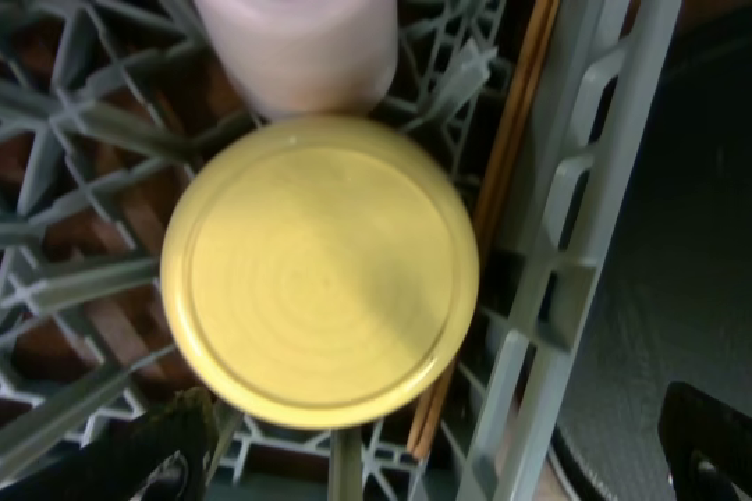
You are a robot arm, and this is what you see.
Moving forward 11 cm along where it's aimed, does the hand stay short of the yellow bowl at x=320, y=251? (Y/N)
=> N
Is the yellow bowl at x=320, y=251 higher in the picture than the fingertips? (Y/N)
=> Y
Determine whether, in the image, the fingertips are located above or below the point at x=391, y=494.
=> above
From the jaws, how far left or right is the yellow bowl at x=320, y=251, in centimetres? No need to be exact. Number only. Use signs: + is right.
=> -4
